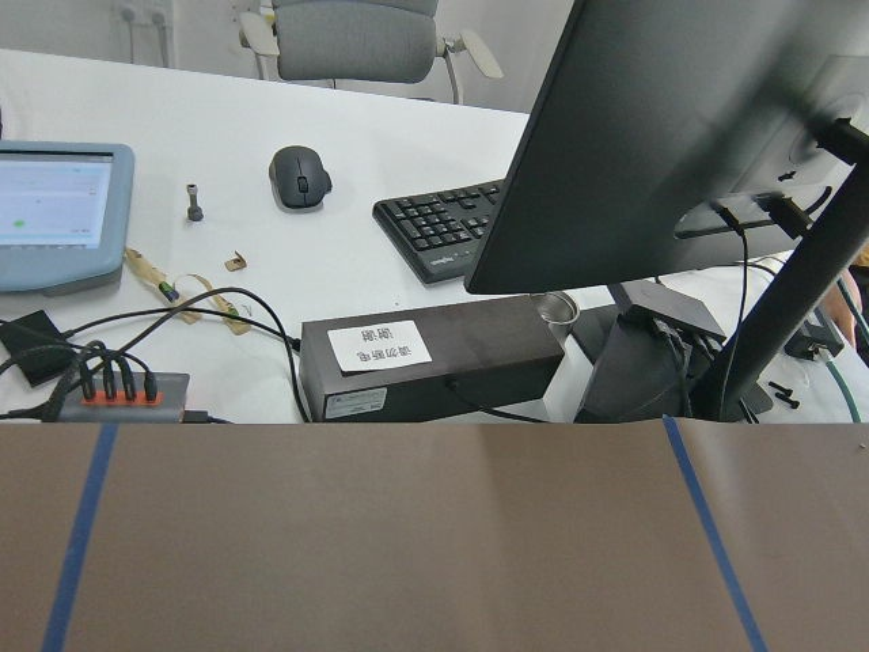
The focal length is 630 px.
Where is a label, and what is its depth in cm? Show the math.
Location: (363, 401)
Edge pixels: (326, 408), (385, 397)
Size in pixels = √((385 - 326)² + (408 - 397)²) = 60 px
Real size ≈ 4.9 cm
Depth = focal length · real size / size in pixels = 630 · 4.9 / 60 = 51.5 cm
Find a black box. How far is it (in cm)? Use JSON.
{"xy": [493, 347], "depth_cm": 56.6}
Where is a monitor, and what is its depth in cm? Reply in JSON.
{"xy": [680, 112], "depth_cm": 41.8}
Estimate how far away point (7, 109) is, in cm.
77.4
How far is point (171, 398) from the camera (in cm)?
51.0
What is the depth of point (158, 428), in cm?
40.4
